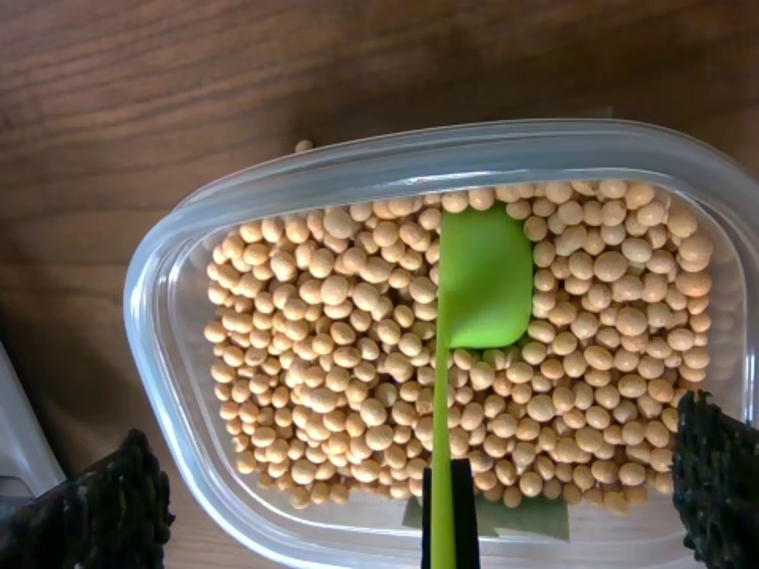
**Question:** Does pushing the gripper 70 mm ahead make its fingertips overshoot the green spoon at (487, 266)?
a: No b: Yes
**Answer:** b

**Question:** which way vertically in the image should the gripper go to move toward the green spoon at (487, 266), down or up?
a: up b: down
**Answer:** a

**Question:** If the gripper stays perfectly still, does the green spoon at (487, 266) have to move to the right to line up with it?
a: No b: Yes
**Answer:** a

